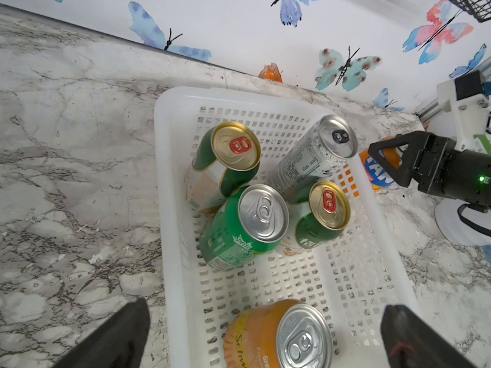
1. Which direction, right or left, takes the gripper closer to the bright green can seen at (244, 232)?
Options: left | right
left
2. In the photo, do the fingertips sit to the right or to the left of the white basket seen at (347, 278)?
Options: left | right
left
3. Is the bright green can seen at (244, 232) supposed to come closer to the camera or go farther from the camera to get to the white basket seen at (347, 278)?
Options: closer | farther
farther
4. On which side of the gripper's jaws does the silver can seen at (325, 149) appear in the photo, left or right?
Options: left | right
right
5. Given a maximum fingertip travel of 5.6 centimeters, is the orange can seen at (277, 342) out of reach of the gripper?
Options: Yes | No
Yes
